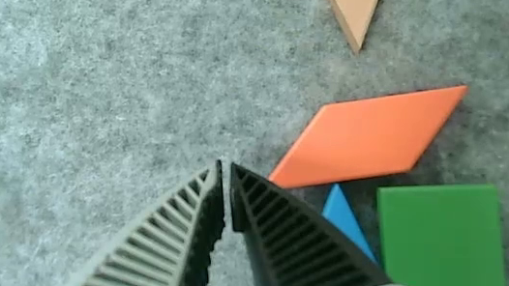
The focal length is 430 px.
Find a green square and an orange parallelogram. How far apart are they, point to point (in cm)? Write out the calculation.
Green square: pixel (439, 230), depth ≈ 13.5 cm
Orange parallelogram: pixel (362, 138), depth ≈ 13.5 cm
Offset in the image plane ≈ 3.7 cm
Depth offset = 13.5 - 13.5 = 0.0 cm
Straight-line distance = √(offset in the image plane² + depth offset²) = √(3.7² + 0.0²) = 3.7 cm
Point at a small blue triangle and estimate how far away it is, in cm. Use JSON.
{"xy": [337, 211], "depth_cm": 13.5}
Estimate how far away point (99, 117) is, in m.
0.16
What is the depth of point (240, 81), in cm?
15.5
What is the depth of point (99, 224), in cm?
15.2
